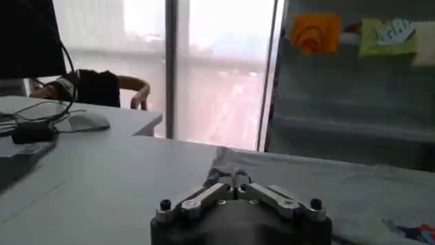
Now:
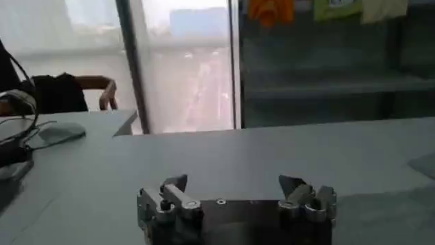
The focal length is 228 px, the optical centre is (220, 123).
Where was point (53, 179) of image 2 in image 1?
[67, 164]
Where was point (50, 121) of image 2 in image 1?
[81, 110]
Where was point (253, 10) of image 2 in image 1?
[296, 36]
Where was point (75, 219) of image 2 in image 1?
[75, 208]
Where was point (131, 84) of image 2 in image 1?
[164, 92]
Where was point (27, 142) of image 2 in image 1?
[55, 125]
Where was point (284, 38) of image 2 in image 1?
[323, 70]
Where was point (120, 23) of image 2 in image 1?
[166, 33]
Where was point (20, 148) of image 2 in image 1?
[49, 129]
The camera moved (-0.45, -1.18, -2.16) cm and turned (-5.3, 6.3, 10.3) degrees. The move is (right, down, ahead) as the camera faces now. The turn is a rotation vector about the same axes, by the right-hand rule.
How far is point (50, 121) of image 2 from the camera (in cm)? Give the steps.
In image 1: (81, 110)
Lens distortion: small
Corrected for the turn = (81, 110) rotated by (5.3, -6.3, -10.3) degrees = (41, 117)
Parallax in x = 41 - 50 = -9 px, too small to triangulate
Estimated depth ≈ 66.6 cm
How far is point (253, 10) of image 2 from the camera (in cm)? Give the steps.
In image 1: (296, 36)
Lens distortion: small
Corrected for the turn = (296, 36) rotated by (5.3, -6.3, -10.3) degrees = (253, 3)
Parallax in y = 3 - 10 = -7 px, too small to triangulate
Estimated depth ≈ 91.1 cm
